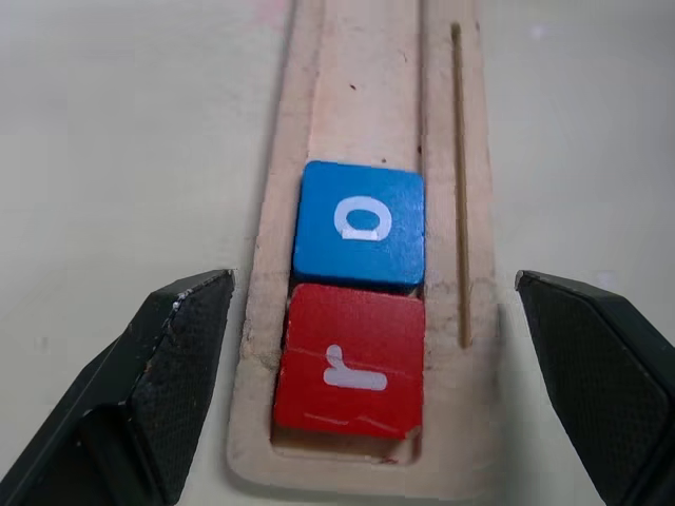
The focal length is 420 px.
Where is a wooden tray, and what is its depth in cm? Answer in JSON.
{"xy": [359, 63], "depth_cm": 12.7}
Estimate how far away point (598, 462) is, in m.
0.071
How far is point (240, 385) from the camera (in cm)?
8.9
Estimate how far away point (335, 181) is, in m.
0.104
